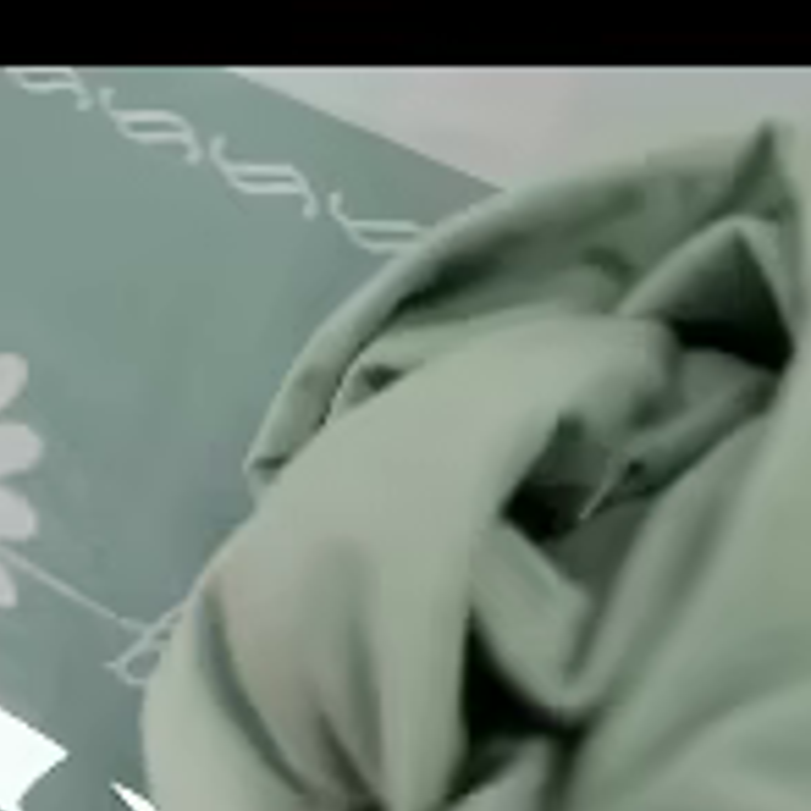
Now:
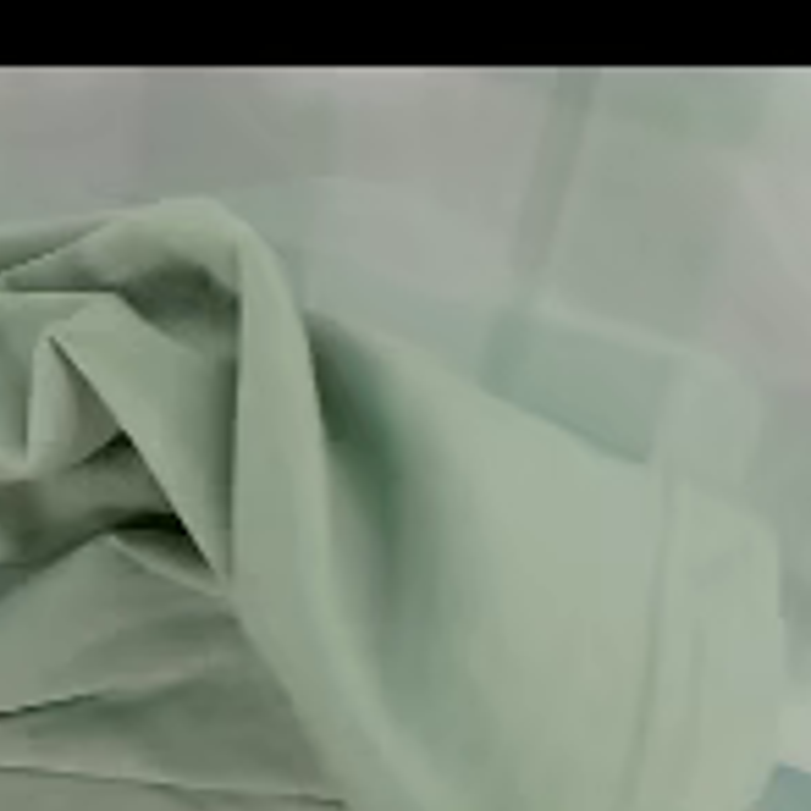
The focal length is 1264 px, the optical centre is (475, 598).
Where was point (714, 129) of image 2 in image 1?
out of view
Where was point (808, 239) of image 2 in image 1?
out of view
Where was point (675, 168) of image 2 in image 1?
out of view
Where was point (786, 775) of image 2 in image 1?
out of view
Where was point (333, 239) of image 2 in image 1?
out of view
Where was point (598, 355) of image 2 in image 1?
out of view
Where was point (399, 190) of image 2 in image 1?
out of view
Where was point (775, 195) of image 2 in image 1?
out of view
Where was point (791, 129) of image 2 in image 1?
out of view
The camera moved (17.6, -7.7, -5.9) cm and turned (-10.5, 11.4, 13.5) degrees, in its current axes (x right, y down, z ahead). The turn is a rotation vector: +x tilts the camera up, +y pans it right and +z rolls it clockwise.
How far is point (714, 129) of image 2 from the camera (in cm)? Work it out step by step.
Match in image 1: out of view, so can't triangulate
Estimated depth ≈ 23.7 cm
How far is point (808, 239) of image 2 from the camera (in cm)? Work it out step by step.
Match in image 1: out of view, so can't triangulate
Estimated depth ≈ 24.2 cm
